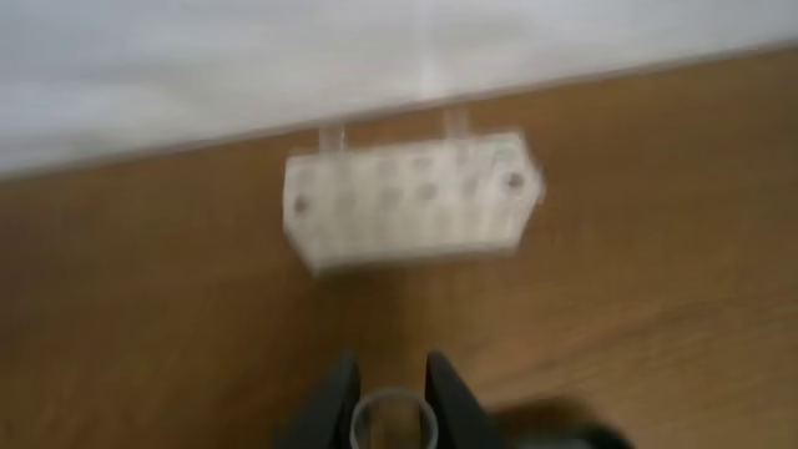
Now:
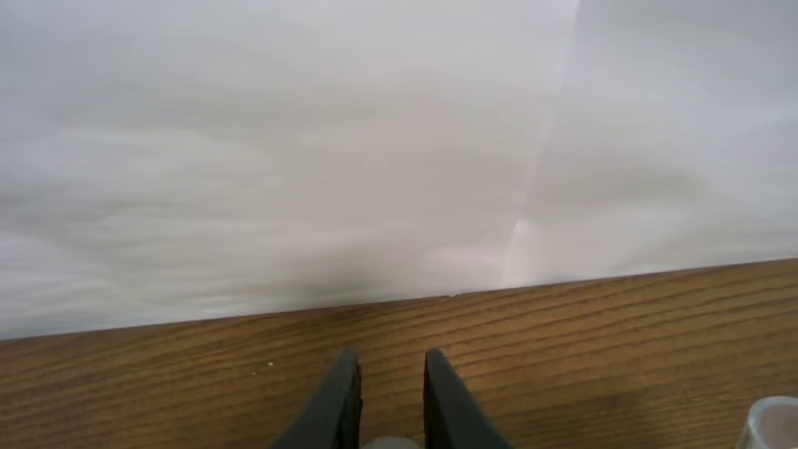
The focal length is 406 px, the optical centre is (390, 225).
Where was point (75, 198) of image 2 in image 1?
[180, 53]
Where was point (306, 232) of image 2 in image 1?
[309, 65]
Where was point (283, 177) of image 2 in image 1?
[293, 33]
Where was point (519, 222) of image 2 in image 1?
[435, 52]
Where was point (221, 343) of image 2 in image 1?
[268, 137]
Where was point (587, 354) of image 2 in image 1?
[475, 131]
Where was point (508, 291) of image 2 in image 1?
[436, 98]
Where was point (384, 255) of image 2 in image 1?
[356, 77]
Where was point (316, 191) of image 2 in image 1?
[312, 40]
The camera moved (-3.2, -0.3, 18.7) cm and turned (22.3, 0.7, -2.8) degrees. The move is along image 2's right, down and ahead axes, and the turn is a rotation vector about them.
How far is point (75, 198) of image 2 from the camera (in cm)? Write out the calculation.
Same point in image 1: (180, 53)
Lens distortion: small
Corrected for the turn = (180, 53) rotated by (-22.3, -0.7, 2.8) degrees = (196, 211)
Disparity in x = 196 - 75 = 121 px
Pixels from centre = 196 - 390 = -194 px
Depth = (focal length × move right - pixels from centre × move ahead) / disparity = (406 × (-3.2) - (-194) × 18.7) / 121 = (-1299.2 - (-3627.8)) / 121 = 2328.6 / 121 = 19.2 cm
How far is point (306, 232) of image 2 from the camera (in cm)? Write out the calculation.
Same point in image 1: (309, 65)
Lens distortion: small
Corrected for the turn = (309, 65) rotated by (-22.3, -0.7, 2.8) degrees = (313, 227)
Disparity in x = 313 - 306 = 7 px, too small to triangulate
Depth ≈ 21.9 cm
